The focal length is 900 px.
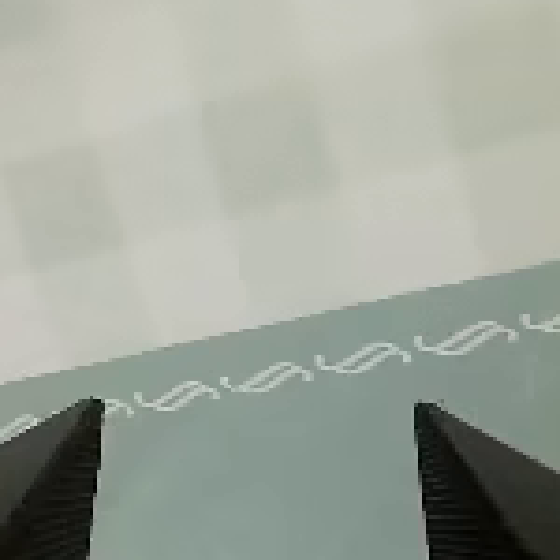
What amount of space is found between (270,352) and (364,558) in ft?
0.266

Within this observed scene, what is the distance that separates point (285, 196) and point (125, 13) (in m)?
0.082

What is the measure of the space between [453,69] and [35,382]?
189mm

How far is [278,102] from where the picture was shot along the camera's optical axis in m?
0.295

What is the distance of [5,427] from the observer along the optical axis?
1.133ft

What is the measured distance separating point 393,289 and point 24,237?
0.446 ft

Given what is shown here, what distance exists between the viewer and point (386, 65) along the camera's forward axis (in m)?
0.284

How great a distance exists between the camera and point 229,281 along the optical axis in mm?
312

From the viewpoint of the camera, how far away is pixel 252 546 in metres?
0.328

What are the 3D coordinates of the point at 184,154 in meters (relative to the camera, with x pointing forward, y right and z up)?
(0.307, -0.032, 0.043)

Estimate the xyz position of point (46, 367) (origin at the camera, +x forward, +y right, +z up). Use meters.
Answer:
(0.336, -0.088, -0.033)

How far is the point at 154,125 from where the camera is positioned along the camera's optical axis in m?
0.307

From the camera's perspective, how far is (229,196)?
1.003ft

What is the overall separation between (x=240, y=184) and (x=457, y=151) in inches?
2.85

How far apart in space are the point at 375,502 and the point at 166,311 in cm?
10.0

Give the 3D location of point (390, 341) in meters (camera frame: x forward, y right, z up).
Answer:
(0.302, 0.037, -0.021)

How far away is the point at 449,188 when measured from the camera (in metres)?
0.287

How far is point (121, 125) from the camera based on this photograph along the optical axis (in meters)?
0.310
